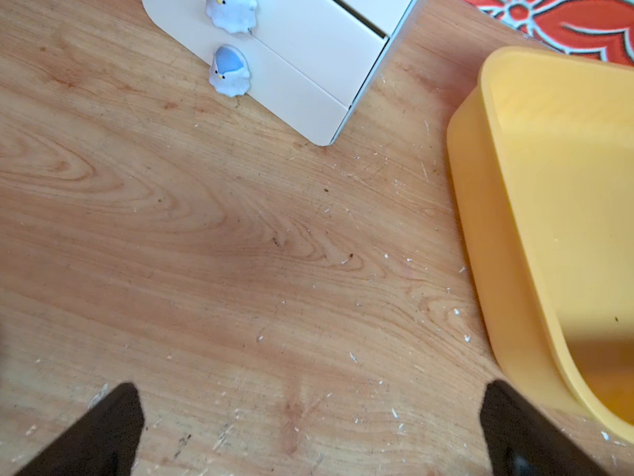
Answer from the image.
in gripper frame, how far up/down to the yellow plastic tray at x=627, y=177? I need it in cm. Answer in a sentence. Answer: Move the gripper 4.4 centimeters down.
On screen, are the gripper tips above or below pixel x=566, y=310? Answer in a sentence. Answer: The gripper tips appear below pixel x=566, y=310 in the photo.
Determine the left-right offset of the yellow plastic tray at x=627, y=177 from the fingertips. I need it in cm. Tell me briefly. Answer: Should be 30.8 centimeters right.
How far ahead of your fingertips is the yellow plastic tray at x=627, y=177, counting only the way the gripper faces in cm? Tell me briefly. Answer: 24.7 centimeters from the fingertips.
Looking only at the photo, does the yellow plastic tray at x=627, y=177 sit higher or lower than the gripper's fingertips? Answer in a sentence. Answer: In the photo, the yellow plastic tray at x=627, y=177 appears higher than the gripper's fingertips.
